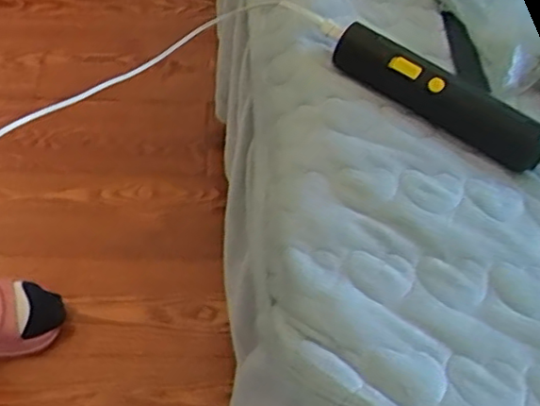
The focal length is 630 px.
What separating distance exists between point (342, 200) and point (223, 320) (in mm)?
478

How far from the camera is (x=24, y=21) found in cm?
111.8

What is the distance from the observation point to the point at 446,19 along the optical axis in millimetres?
550

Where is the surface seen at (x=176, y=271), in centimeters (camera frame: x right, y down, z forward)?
(-13.6, 9.9, 91.1)

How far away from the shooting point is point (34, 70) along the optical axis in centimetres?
104.3

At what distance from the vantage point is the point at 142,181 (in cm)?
95.9

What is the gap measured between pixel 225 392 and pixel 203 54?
54.0cm

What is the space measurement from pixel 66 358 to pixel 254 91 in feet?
1.592

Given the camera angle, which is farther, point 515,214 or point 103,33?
point 103,33

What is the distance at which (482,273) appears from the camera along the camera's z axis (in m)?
0.391

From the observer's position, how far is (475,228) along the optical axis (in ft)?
1.340

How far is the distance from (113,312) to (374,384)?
57.6 centimetres

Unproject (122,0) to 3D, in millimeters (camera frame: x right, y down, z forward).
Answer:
(-277, -379, 1167)

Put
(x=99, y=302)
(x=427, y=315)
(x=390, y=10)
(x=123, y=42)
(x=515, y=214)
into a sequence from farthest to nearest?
1. (x=123, y=42)
2. (x=99, y=302)
3. (x=390, y=10)
4. (x=515, y=214)
5. (x=427, y=315)

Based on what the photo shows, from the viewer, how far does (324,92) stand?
0.473m

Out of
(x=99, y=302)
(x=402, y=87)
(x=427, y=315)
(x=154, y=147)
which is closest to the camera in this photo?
(x=427, y=315)

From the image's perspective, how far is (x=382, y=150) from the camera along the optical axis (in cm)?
43.8

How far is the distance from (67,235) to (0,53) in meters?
0.371

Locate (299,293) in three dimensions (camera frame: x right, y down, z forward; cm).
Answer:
(1.7, 5.3, 37.4)

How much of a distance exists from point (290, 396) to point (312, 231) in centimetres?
10.2

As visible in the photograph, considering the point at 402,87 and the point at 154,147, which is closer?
the point at 402,87

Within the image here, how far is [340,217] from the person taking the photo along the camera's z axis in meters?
0.409

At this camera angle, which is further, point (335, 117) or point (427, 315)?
point (335, 117)
